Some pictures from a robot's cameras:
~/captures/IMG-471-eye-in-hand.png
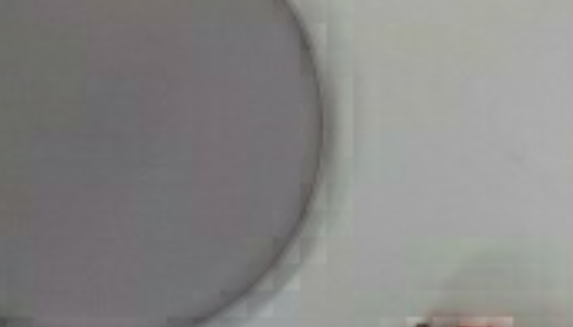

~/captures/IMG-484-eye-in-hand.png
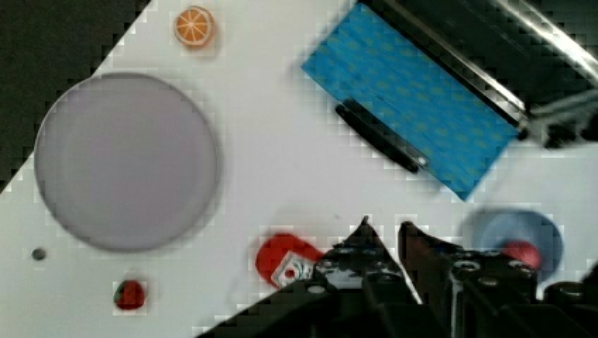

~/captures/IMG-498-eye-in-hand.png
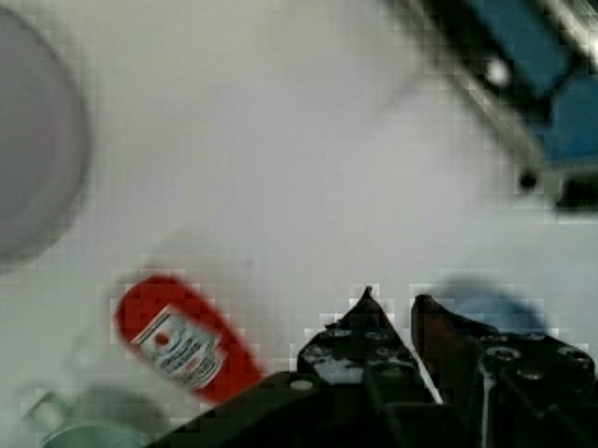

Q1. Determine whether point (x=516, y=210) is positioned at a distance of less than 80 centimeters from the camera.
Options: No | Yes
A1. Yes

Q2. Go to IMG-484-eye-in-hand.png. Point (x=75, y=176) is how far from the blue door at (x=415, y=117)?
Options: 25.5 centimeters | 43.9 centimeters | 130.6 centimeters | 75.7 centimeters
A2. 43.9 centimeters

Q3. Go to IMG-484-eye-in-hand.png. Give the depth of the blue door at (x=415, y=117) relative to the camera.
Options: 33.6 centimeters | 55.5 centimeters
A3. 55.5 centimeters

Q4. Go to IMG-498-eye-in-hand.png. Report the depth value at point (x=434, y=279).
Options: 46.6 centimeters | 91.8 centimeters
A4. 46.6 centimeters

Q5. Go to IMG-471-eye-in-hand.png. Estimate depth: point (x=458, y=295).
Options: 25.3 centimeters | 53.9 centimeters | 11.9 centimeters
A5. 53.9 centimeters

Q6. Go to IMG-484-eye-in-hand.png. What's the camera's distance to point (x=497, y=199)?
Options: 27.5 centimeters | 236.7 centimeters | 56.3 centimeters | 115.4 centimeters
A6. 56.3 centimeters

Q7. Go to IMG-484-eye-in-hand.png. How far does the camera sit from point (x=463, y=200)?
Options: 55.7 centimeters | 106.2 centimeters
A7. 55.7 centimeters

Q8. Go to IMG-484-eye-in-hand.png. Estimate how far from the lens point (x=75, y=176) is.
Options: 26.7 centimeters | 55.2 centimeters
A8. 55.2 centimeters

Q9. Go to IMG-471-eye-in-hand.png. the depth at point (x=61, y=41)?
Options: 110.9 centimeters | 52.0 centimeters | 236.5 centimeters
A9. 52.0 centimeters

